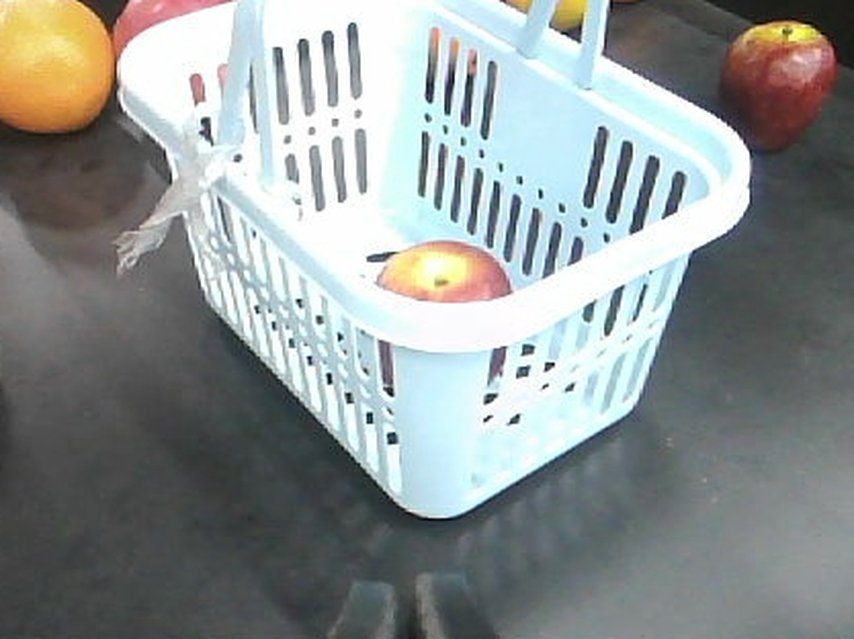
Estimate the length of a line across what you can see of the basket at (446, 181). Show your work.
True span ≈ 23.4 cm
Edges: (229, 327), (619, 67)
Apparent span = sqrt((619 - 229)^2 + (327 - 67)^2) = 469 px
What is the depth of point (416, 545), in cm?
46.7
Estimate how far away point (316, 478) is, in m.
0.495
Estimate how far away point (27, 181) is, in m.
0.676
